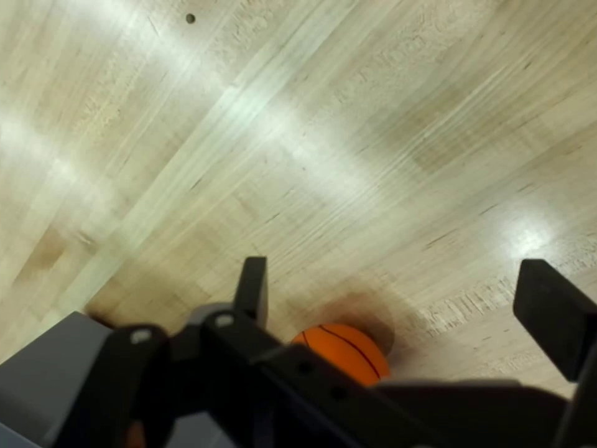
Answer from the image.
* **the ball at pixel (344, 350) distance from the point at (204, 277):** 148 millimetres
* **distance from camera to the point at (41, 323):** 546 millimetres
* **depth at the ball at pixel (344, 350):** 328 millimetres
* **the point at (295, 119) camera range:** 302 millimetres
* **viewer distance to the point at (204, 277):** 409 millimetres
